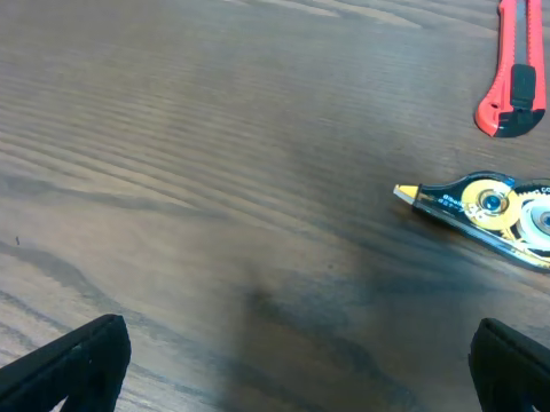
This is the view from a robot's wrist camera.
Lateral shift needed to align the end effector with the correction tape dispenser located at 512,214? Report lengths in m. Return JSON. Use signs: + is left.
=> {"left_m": -0.118}
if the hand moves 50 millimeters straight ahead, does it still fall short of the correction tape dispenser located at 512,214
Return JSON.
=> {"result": true}
